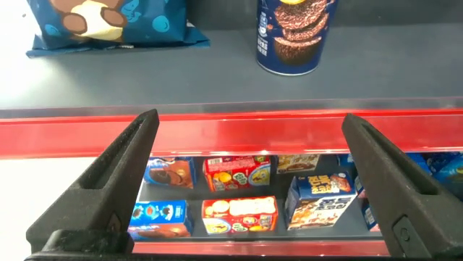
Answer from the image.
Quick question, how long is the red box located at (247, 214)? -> about 5.8 in
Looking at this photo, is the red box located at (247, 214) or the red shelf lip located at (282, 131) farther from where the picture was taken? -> the red box
